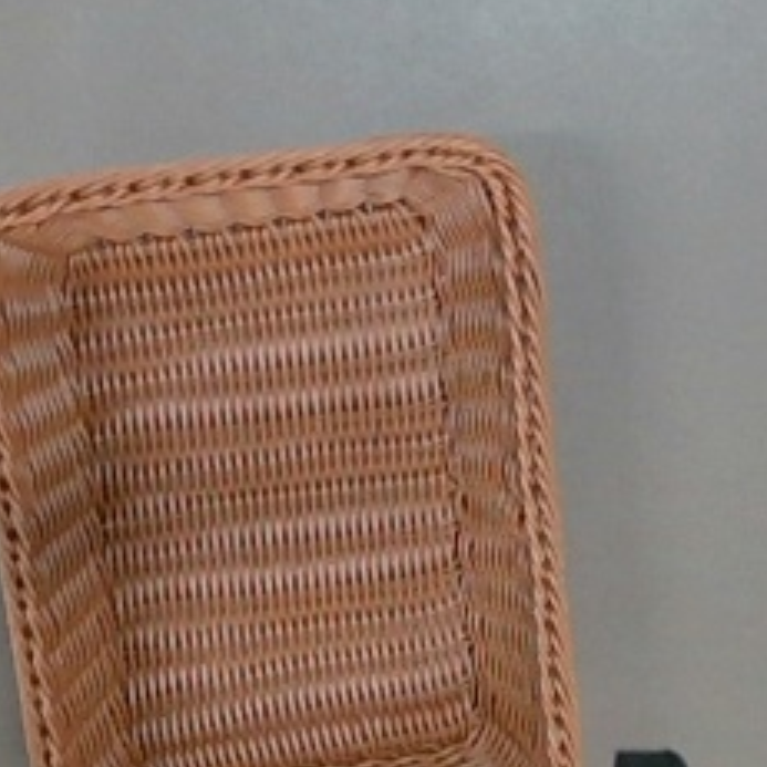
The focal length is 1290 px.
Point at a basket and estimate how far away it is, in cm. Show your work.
Position in the image: (260, 370)
Opposite edges: (2, 566), (552, 491)
Apparent span = √((552 - 2)² + (566 - 491)²) = 555 px
True span ≈ 24.1 cm
Distance from the camera = focal length × true span / apparent span = 1290 × 24.1 / 555 = 56.0 cm
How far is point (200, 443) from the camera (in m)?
0.606
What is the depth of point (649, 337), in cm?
60.5
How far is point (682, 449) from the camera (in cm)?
61.3
